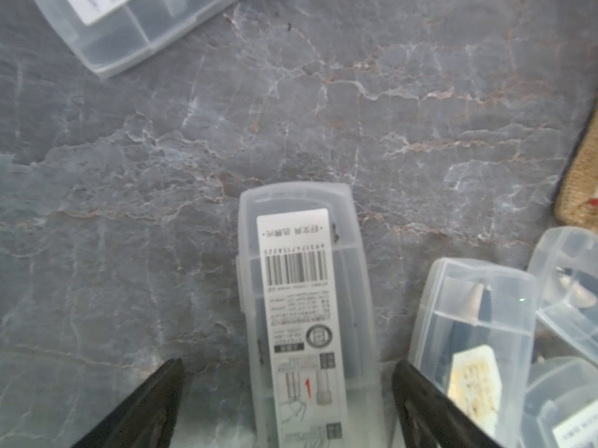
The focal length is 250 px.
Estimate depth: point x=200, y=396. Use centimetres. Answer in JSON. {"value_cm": 9.8}
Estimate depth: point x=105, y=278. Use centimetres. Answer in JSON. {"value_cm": 9.3}
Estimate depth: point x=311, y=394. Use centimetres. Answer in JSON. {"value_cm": 8.4}
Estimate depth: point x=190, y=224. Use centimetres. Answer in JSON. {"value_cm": 9.9}
